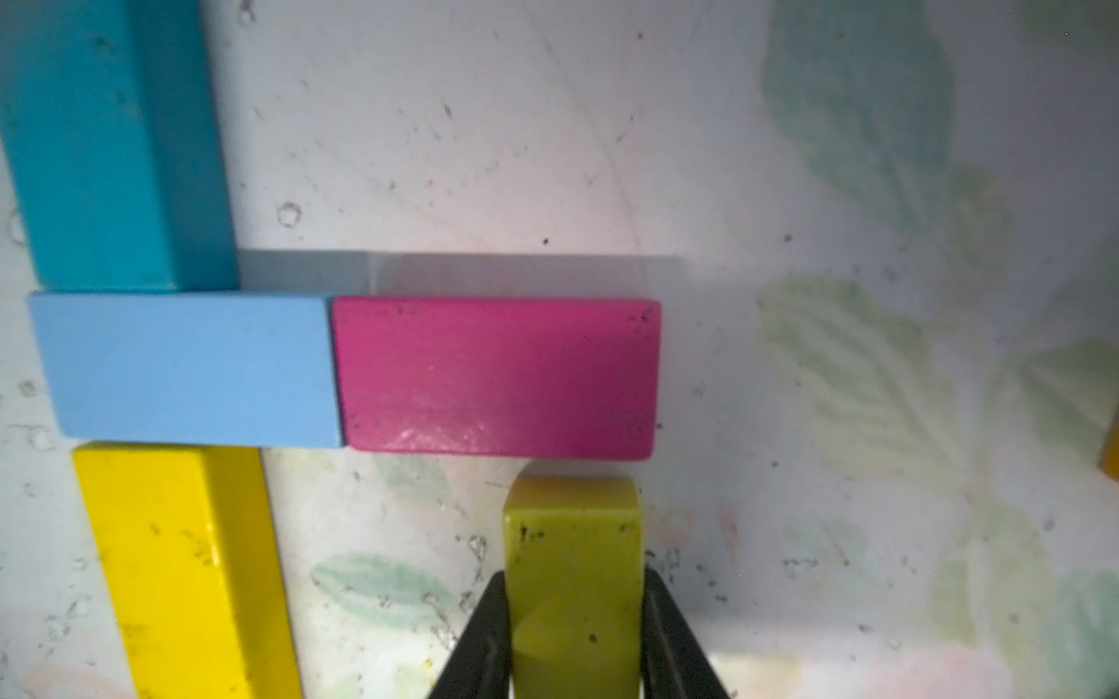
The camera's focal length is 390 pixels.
- What is the longest dimension of the red block at (499, 377)?
- 5.9 centimeters.
- Please report the distance between the lens and the red block at (499, 377).
- 7.2 centimeters.
- What distance separates the red block at (499, 377) from the yellow block at (176, 503)?
- 7.4 centimeters.
- Grasp planning: width of the red block at (499, 377)?
- 2.7 centimeters.
